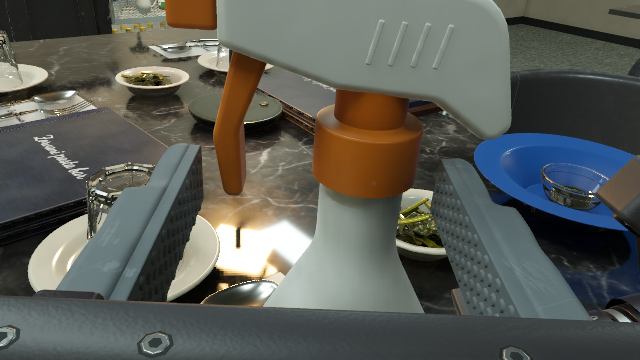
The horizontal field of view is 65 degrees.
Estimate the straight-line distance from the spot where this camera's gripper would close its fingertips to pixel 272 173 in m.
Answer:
0.445

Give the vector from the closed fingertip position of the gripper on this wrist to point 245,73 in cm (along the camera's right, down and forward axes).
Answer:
(-2.1, -2.9, -2.5)

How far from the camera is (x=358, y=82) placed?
0.135 meters

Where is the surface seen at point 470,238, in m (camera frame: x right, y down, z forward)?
(0.038, 0.015, 0.128)

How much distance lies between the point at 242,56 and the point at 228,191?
43mm

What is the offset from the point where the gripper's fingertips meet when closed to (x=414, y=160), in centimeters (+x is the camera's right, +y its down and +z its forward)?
(2.8, -0.5, -1.5)

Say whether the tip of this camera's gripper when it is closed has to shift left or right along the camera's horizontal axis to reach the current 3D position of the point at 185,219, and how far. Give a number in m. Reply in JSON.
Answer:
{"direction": "left", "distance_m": 0.038}

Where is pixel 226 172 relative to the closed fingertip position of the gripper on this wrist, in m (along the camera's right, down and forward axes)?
(-0.028, -0.002, -0.011)

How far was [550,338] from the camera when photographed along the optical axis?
0.245 feet

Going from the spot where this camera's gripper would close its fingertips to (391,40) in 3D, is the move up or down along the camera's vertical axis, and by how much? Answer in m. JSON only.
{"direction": "up", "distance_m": 0.036}

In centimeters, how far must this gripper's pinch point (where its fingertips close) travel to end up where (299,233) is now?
33.7

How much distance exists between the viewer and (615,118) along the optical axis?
1.052 metres

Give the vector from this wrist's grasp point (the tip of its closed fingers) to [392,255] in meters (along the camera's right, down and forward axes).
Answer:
(0.024, 0.026, 0.004)

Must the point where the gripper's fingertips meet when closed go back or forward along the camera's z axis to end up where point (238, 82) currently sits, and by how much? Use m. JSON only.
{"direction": "back", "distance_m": 0.024}

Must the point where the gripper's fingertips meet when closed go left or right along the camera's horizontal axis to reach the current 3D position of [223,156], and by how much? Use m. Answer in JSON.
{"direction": "left", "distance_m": 0.029}

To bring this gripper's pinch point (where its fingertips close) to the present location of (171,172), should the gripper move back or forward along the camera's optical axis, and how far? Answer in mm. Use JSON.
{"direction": "back", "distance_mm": 25}

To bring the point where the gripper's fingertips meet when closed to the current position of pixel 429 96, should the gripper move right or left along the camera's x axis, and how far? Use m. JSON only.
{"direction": "right", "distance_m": 0.030}

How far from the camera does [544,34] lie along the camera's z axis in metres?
5.608
